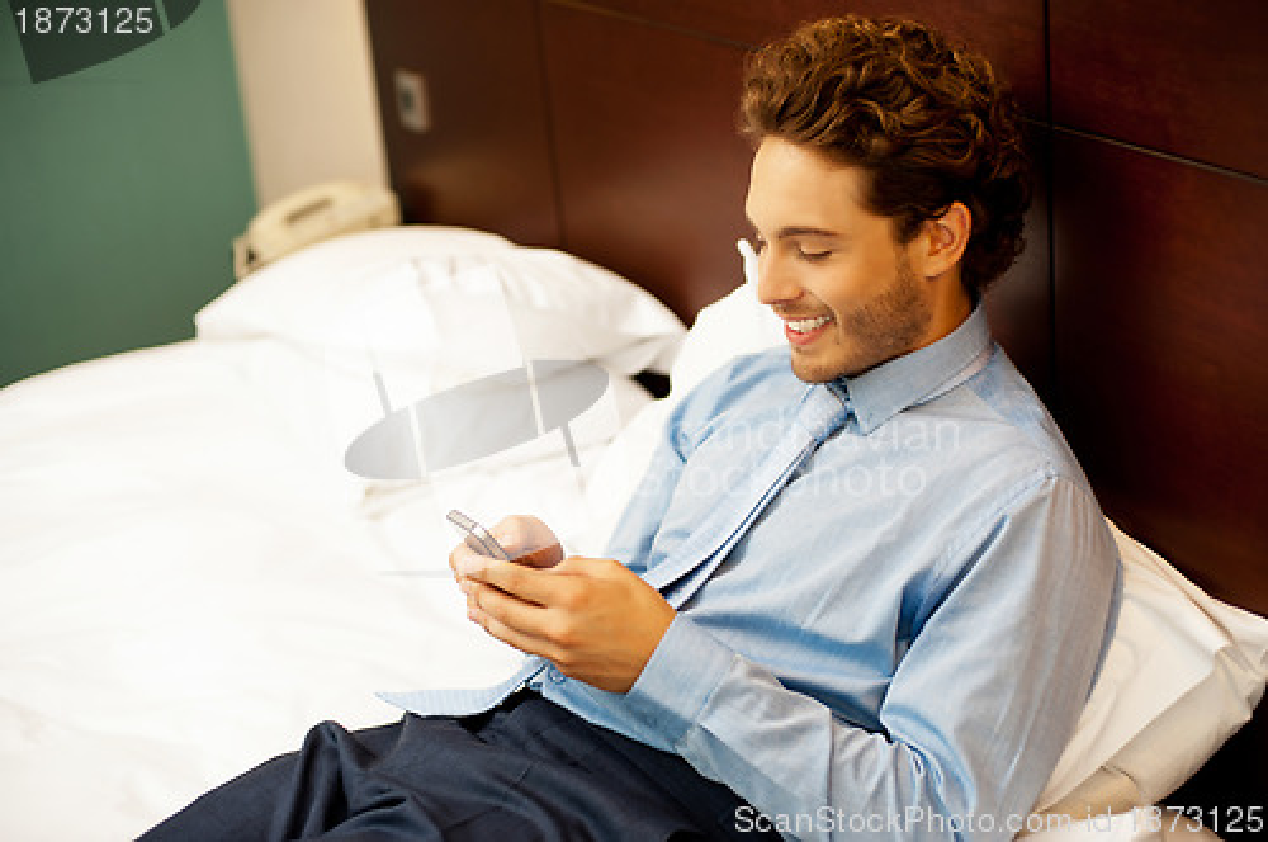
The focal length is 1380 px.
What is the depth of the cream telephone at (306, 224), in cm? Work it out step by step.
Edge pixels: (232, 248), (394, 192)
Physical size across the view ≈ 34.0 cm
Size in pixels = √((394 - 232)² + (248 - 192)²) = 171 px
Depth = focal length · physical size / size in pixels = 1380 · 34.0 / 171 = 274.4 cm
